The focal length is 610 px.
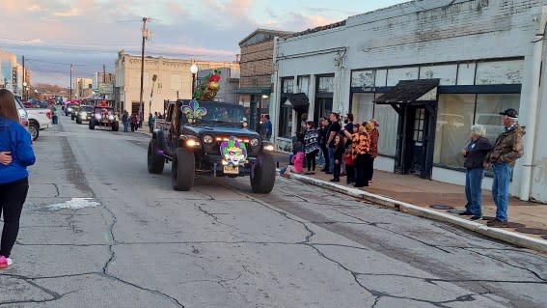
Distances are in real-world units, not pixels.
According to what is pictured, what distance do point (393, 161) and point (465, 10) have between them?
16.4ft

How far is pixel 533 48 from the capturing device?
13692 millimetres

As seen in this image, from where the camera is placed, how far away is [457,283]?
21.8 ft

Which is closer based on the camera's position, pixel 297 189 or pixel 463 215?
pixel 463 215

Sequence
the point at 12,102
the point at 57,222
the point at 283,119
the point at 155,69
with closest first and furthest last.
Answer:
the point at 12,102 → the point at 57,222 → the point at 283,119 → the point at 155,69

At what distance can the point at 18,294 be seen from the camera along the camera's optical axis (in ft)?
16.9

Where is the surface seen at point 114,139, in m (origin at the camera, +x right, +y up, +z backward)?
(-7.96, 0.72, -30.05)

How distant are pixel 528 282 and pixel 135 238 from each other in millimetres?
4722

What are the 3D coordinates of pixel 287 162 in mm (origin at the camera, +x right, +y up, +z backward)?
(468, -316, -21609)

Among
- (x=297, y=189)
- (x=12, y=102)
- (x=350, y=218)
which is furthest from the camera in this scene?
(x=297, y=189)

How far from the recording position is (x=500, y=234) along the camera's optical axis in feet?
32.0

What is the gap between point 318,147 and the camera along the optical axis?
17.7m

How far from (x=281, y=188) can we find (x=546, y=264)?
23.4 feet

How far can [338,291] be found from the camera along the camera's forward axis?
5.93 meters

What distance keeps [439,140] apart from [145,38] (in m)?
42.8

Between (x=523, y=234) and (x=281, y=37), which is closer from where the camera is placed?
(x=523, y=234)

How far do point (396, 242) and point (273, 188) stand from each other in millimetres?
5548

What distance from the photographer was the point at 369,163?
14840 millimetres

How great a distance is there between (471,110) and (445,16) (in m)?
2.71

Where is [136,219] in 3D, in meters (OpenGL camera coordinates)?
(-2.04, -0.98, -8.94)

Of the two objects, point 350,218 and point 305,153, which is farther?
point 305,153

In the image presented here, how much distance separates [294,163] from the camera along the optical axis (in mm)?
18157

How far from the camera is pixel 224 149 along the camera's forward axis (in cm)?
1226
